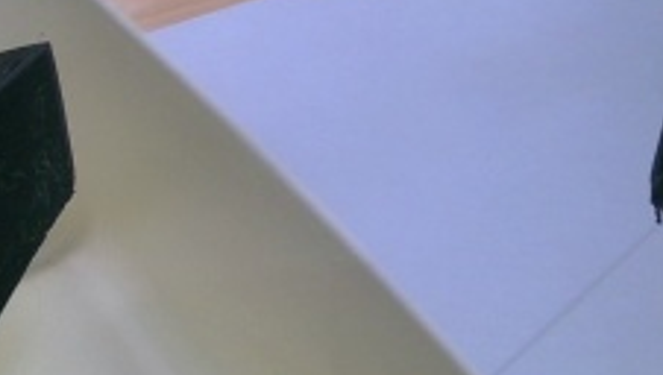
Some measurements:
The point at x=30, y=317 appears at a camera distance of 0.27 m.
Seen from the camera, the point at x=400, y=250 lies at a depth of 0.33 m.
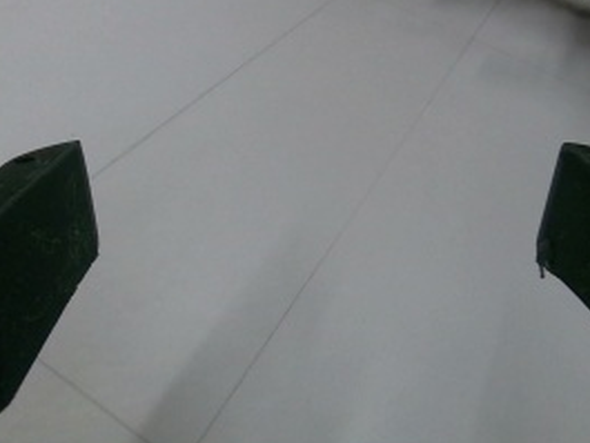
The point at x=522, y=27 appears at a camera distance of 0.35 m.
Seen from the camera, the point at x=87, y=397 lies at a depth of 0.13 m.
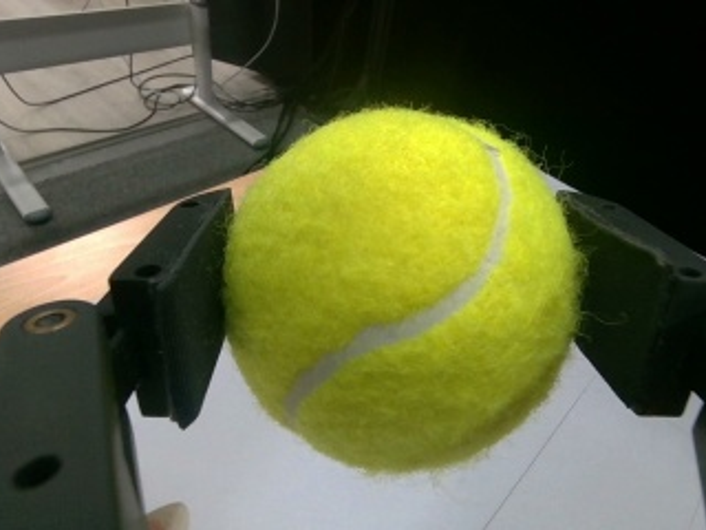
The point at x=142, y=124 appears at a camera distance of 1.83 m.
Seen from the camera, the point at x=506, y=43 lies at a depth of 1.25 m.
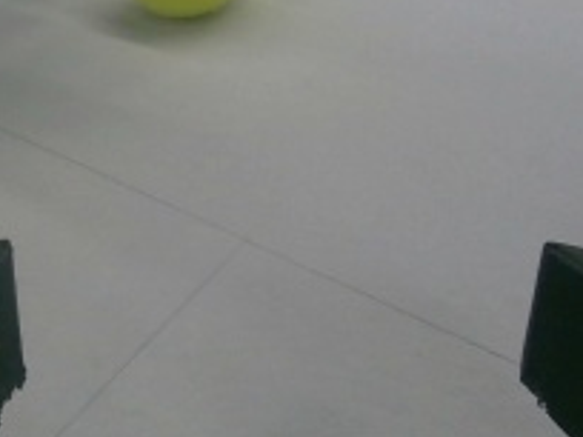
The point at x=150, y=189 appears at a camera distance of 0.21 m.
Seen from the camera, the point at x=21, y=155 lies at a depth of 0.22 m.
